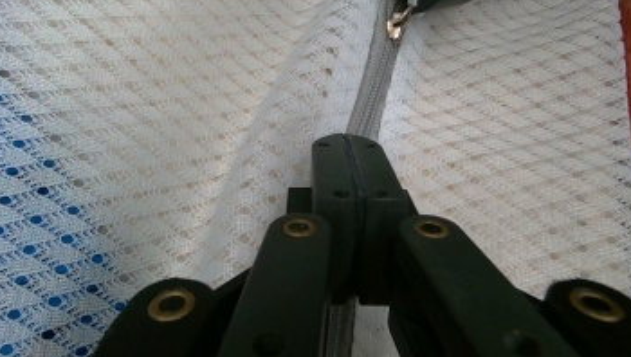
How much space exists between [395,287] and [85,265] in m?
0.069

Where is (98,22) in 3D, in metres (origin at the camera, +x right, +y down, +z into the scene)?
(-0.059, -0.043, 0.106)

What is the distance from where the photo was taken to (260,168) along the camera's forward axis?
108mm

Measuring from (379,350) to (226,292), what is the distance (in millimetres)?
44

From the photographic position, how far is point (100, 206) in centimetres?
9.4

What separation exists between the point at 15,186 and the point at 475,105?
126 millimetres

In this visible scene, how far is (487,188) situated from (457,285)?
6.6 centimetres

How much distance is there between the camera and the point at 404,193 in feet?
0.249

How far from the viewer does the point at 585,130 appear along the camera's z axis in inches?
4.69

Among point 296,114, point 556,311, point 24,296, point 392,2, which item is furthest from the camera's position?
point 392,2

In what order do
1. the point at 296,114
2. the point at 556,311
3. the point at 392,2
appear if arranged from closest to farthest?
the point at 556,311
the point at 296,114
the point at 392,2

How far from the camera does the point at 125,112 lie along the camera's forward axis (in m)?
0.104

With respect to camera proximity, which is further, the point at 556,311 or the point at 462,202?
the point at 462,202

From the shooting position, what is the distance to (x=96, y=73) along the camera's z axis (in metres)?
0.103

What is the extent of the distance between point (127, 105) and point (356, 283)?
7.6 cm

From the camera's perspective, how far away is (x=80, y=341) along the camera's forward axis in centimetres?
8.6

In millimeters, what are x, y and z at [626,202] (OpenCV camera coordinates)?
(89, 7, 111)

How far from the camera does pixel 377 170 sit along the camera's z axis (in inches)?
3.25

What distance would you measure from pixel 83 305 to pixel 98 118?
46 millimetres

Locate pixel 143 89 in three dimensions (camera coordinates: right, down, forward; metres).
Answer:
(-0.048, -0.025, 0.108)

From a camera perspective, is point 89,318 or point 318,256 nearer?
point 318,256

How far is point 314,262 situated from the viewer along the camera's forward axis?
2.42 inches

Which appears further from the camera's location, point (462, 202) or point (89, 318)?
point (462, 202)
